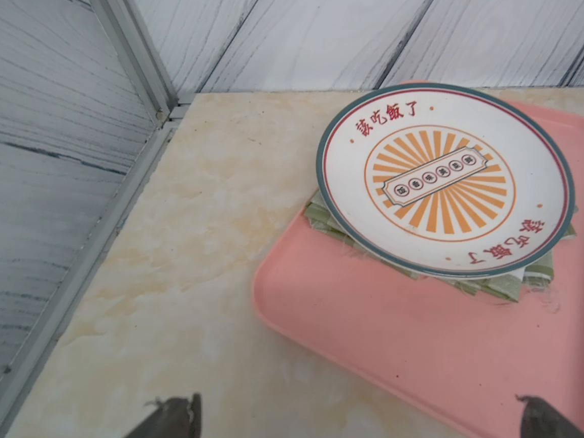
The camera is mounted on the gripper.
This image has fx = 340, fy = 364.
Prompt: Which of the folded green cloth seen at column 493, row 283 or pixel column 281, row 69 is the shorter distance from the camera?
Response: the folded green cloth seen at column 493, row 283

Prompt: How far into the scene is pixel column 408, row 434, counting from the camera?
Response: approximately 18cm

Prompt: How far is pixel column 367, row 147 from me, looking through this camera?
Response: approximately 29cm

